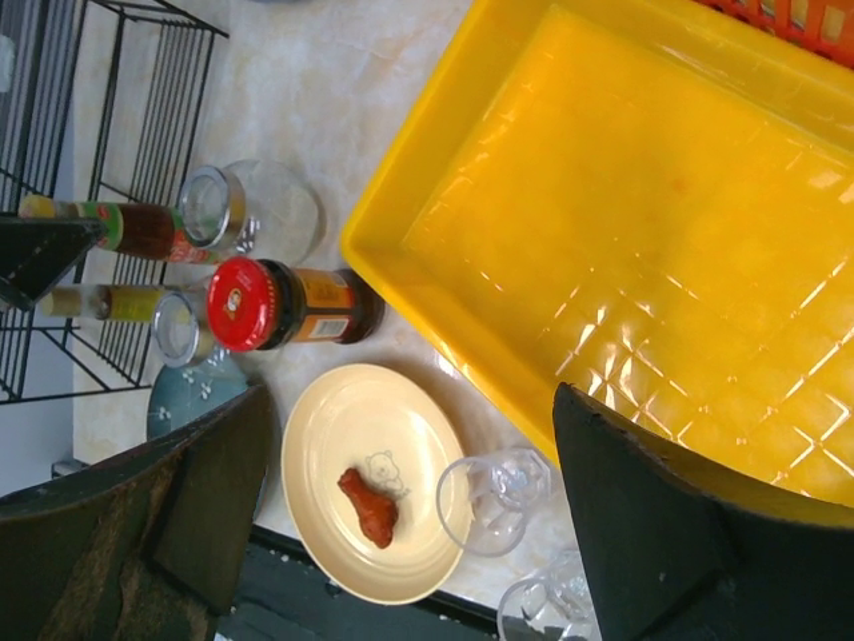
[request] I need to center on the bottle at (250, 207). Shift left or right?
[reply] left
[request] Say which of the red-lidded jar at (264, 306) and the yellow tray at (606, 207) is closer to the gripper's fingertips.
[reply] red-lidded jar
[request] Tell me whether the jaws would still fall short of the bottle at (250, 207) once pushed 10 centimetres along their axis. True or false?
[reply] True
